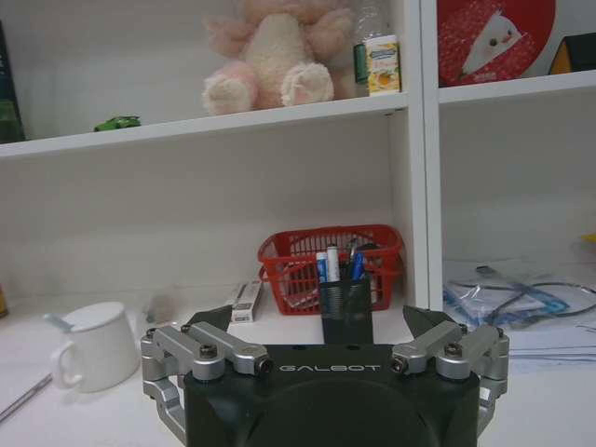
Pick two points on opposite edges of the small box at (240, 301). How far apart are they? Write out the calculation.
True size ≈ 5.7 cm
Edges: (228, 301), (258, 301)
Apparent size = 258 − 228 = 30 px
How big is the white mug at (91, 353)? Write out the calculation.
True size ≈ 11.7 cm
Edges: (78, 309), (102, 388)
Apparent size = √((102 − 78)² + (388 − 309)²) = 83 px
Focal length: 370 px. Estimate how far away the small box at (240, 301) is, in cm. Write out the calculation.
Depth = focal length × true size ÷ apparent size = 370 × 5.7 ÷ 30 = 70.3 cm
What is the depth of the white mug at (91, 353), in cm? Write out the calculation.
Depth = focal length × true size ÷ apparent size = 370 × 11.7 ÷ 83 = 52.2 cm
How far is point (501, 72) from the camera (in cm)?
58.9
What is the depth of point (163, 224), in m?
0.810
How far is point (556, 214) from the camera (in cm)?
71.0
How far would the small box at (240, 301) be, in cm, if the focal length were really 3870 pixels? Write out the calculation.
Depth = focal length × true size ÷ apparent size = 3870 × 5.7 ÷ 30 = 735.3 cm
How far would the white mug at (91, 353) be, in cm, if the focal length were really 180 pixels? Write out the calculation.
Depth = focal length × true size ÷ apparent size = 180 × 11.7 ÷ 83 = 25.4 cm
